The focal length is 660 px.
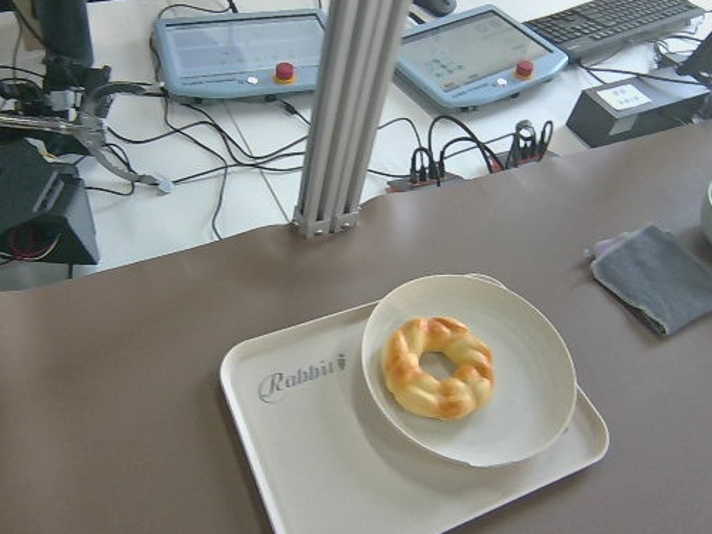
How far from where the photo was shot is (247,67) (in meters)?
1.022

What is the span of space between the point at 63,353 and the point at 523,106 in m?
0.842

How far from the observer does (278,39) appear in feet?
3.574

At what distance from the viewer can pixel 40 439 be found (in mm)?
534

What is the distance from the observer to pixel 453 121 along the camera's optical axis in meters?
1.065

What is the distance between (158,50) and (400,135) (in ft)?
1.327

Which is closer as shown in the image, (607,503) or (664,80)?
(607,503)

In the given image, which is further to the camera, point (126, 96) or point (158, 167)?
point (126, 96)

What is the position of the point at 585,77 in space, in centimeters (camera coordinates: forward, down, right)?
(121.0, -34.4, 41.7)

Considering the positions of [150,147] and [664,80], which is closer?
[150,147]

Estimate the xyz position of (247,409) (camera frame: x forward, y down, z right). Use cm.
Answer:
(58.0, 12.5, -9.6)

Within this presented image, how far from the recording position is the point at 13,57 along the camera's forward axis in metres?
0.996

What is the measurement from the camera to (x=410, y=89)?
43.50 inches

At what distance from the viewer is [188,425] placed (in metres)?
0.564

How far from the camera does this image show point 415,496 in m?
0.558

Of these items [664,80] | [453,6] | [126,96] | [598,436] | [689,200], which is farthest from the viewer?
[453,6]

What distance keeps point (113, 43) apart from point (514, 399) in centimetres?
85.0

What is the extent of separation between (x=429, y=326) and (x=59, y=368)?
1.112ft

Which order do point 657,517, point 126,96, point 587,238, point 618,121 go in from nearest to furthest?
point 657,517
point 587,238
point 126,96
point 618,121

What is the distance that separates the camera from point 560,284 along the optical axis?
742mm

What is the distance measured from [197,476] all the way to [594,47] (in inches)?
42.41

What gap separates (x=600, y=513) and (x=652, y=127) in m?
0.748

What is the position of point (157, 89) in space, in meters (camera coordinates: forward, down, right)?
(0.998, -0.271, -0.303)
